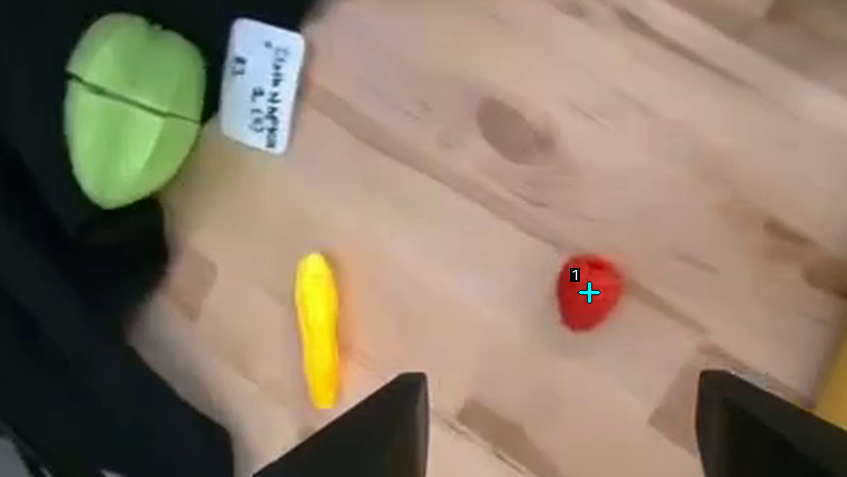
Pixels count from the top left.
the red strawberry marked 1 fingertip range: 5.5 in.
